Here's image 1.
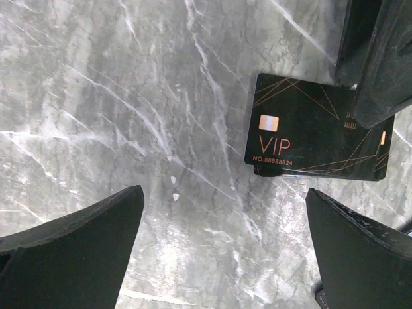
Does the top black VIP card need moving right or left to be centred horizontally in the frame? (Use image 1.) Left.
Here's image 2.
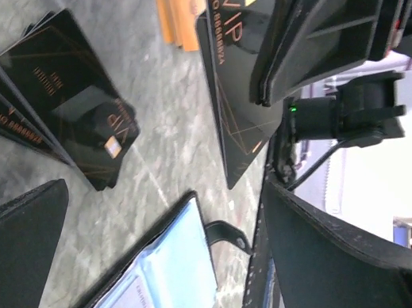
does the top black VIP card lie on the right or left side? Left.
